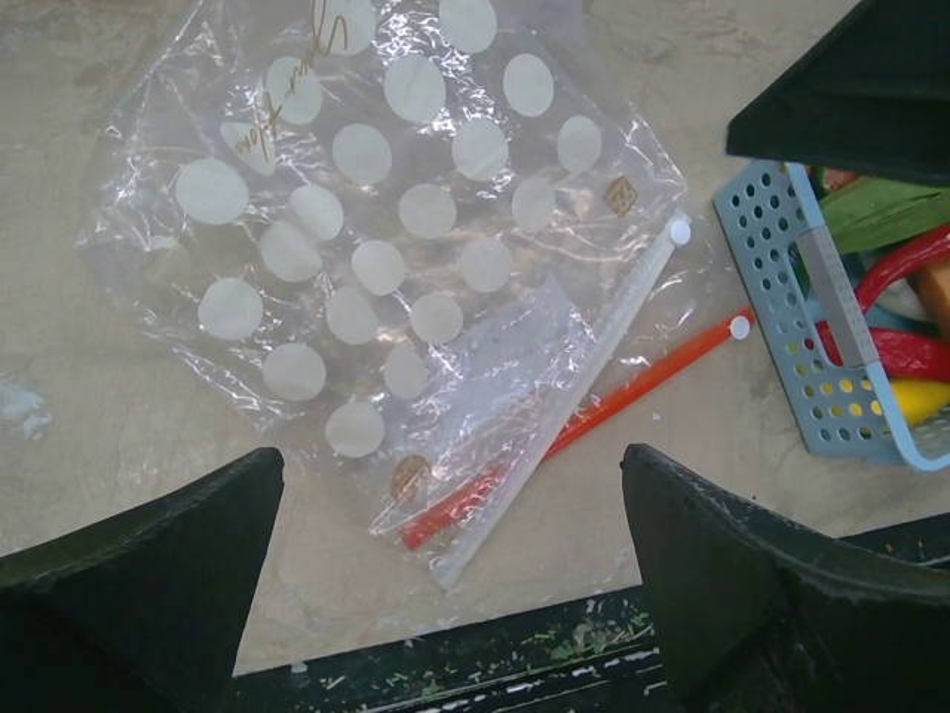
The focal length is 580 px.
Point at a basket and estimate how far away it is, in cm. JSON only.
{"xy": [846, 407], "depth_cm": 33.8}
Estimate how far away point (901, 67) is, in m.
0.169
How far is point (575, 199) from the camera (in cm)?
32.5
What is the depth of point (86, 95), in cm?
31.9
